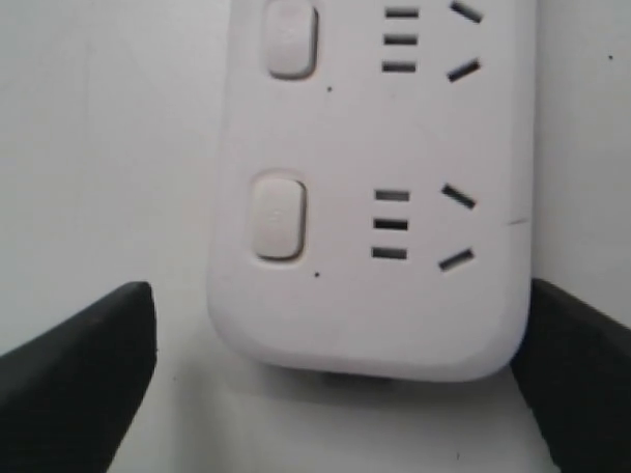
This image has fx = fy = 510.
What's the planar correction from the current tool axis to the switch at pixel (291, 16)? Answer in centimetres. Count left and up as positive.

[+1.1, +7.0]

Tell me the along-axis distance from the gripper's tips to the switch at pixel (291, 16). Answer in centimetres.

2.7

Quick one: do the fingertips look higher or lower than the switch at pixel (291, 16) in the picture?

lower

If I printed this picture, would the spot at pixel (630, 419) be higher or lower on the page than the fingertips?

lower

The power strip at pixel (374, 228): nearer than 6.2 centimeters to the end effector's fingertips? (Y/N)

Y

